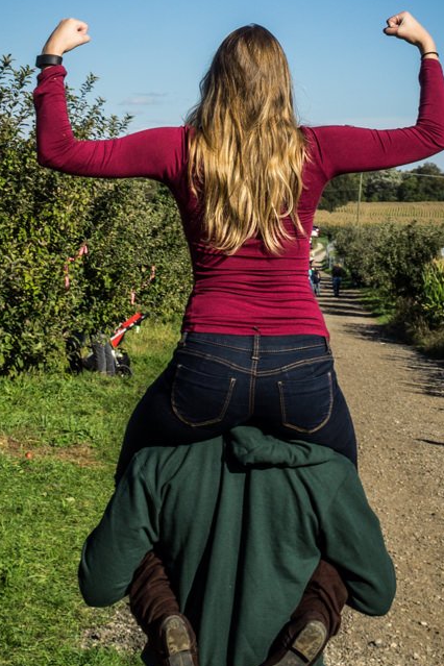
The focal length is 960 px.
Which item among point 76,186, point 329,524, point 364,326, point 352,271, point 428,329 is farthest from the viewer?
point 352,271

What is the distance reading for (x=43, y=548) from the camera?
5.74m

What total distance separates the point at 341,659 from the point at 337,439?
319 centimetres

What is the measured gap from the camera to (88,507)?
6708 mm

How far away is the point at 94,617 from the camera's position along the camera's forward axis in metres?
4.89

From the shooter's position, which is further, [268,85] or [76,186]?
[76,186]

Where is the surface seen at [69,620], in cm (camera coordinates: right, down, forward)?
(-77, 145, 477)

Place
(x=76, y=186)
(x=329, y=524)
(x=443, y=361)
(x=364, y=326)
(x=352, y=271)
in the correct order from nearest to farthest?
(x=329, y=524) < (x=76, y=186) < (x=443, y=361) < (x=364, y=326) < (x=352, y=271)

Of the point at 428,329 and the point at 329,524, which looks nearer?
the point at 329,524

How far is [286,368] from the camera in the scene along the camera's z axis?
181 cm

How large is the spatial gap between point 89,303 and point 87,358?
77cm

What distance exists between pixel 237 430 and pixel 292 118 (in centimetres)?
64

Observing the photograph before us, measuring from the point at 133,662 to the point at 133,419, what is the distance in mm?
2786

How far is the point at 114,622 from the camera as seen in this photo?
486 cm

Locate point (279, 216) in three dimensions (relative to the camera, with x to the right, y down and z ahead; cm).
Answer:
(11, -23, 191)

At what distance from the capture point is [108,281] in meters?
12.0

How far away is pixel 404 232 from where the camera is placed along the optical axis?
3484 cm

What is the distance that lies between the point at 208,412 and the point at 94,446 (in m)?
7.01

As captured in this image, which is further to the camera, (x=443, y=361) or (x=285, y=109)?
(x=443, y=361)

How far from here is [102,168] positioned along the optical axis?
2.04 metres

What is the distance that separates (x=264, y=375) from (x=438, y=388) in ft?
46.6

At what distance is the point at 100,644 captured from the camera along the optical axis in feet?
15.0

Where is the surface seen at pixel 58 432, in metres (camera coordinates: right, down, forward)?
(-1.52, 0.92, 8.94)
